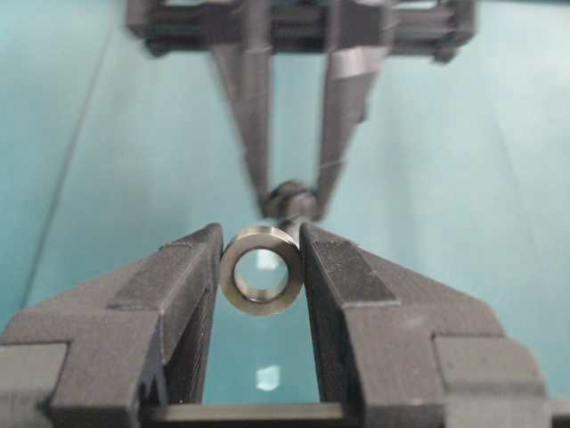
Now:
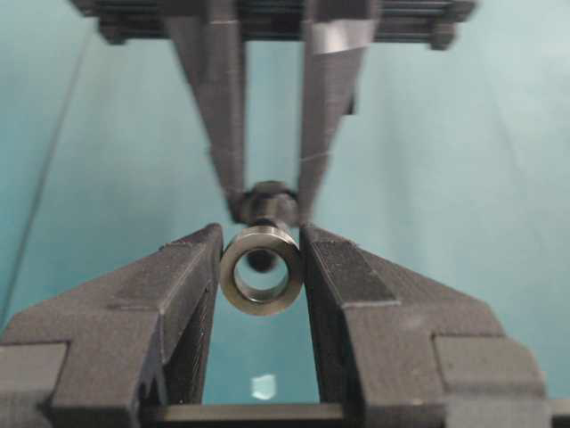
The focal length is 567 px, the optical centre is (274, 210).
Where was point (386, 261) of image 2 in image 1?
on the gripper
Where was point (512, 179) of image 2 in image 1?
[510, 189]
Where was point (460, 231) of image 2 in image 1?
[461, 237]
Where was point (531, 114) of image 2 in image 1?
[528, 128]
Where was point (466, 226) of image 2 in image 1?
[467, 232]
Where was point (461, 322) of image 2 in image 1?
on the gripper
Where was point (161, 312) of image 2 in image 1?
on the gripper
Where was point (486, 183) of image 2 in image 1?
[486, 192]
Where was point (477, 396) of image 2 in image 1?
on the gripper
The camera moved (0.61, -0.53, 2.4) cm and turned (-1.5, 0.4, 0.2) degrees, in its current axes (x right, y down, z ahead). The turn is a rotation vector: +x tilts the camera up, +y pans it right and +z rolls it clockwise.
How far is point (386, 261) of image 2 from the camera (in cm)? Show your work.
Match in image 1: it moves with the camera, so can't triangulate
Estimated depth ≈ 12.4 cm
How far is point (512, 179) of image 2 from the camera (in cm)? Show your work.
Match in image 1: (510, 189)
Lens distortion: small
With the camera's turn undone = (510, 189) rotated by (1.5, -0.4, -0.2) degrees = (506, 173)
Shift in x = 506 - 512 = -6 px, too small to triangulate
Estimated depth ≈ 36.0 cm
